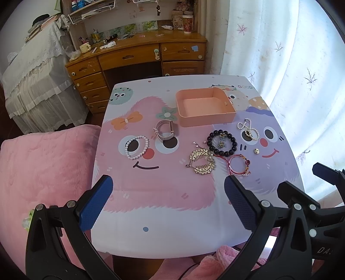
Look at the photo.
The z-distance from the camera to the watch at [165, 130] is 406 mm.
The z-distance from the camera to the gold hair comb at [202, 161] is 341 mm.
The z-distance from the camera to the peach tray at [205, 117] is 378 mm.
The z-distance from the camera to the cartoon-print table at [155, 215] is 270 mm.
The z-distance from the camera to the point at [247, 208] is 67 mm.
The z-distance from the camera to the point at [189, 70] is 983 mm.
